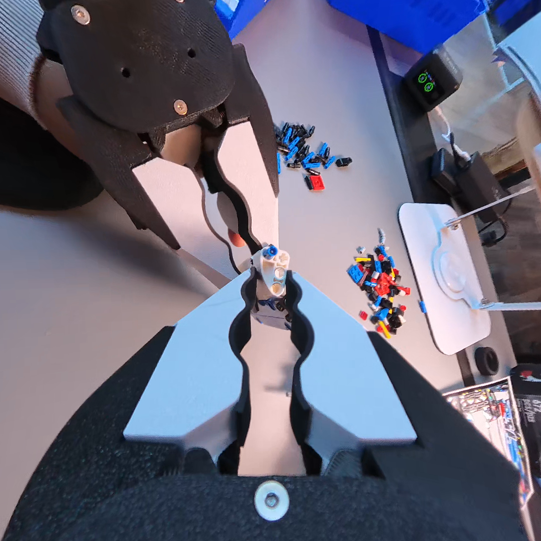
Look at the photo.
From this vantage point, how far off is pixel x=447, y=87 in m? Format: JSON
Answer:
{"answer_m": 0.509}
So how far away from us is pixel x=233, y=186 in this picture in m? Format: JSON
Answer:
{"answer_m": 0.158}
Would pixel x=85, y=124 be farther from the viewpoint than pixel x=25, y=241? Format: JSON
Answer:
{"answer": false}
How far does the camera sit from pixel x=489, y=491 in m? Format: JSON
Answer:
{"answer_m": 0.050}
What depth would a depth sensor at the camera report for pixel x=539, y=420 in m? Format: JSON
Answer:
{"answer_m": 0.394}
